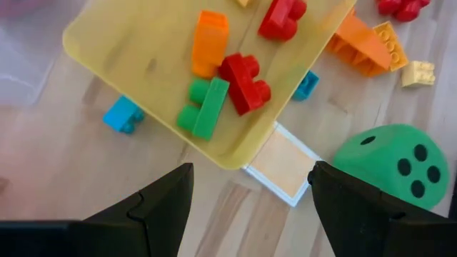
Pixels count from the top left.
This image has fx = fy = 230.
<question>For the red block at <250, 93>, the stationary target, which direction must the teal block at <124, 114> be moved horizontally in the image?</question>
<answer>Right.</answer>
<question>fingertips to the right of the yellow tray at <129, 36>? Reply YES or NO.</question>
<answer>YES.</answer>
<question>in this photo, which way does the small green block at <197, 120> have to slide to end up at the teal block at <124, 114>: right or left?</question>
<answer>Left.</answer>
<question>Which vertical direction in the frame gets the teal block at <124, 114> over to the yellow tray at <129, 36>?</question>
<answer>Up.</answer>
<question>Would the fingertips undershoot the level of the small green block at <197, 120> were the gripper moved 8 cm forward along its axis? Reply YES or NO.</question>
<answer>YES.</answer>
